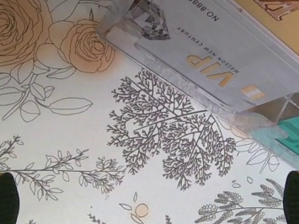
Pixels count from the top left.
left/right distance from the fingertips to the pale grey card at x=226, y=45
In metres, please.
Right 0.034 metres
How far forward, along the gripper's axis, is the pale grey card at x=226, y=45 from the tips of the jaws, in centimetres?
6.6 centimetres
